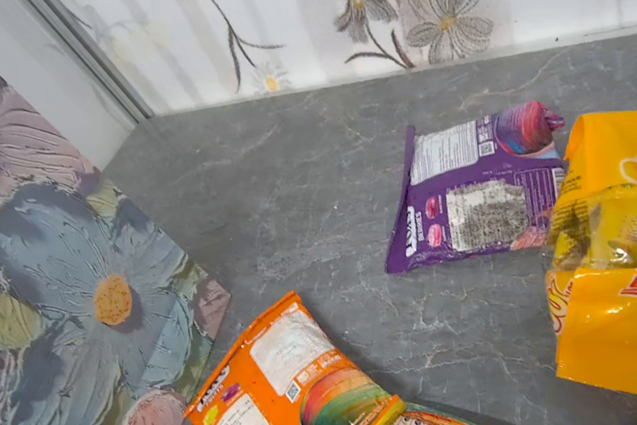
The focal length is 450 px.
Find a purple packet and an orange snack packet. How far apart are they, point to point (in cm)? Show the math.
Purple packet: pixel (482, 169), depth ≈ 36.4 cm
Orange snack packet: pixel (291, 411), depth ≈ 32.5 cm
Gap across the image ≈ 22.7 cm
Depth gap = 36.4 - 32.5 = 3.9 cm
Total distance = √(gap across the image² + depth gap²) = √(22.7² + 3.9²) = 23.0 cm
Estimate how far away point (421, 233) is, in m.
0.38
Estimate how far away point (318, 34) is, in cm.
60.0
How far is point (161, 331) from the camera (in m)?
0.39
